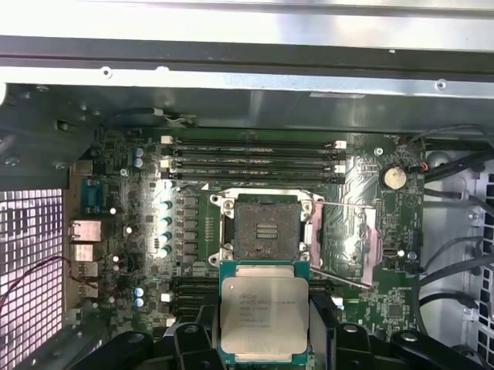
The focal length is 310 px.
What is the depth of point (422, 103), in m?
0.176
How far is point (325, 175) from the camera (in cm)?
27.4
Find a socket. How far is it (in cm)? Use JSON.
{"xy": [266, 227], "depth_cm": 27.5}
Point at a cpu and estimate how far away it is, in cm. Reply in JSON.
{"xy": [265, 316], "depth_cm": 15.0}
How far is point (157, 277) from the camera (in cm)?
27.8
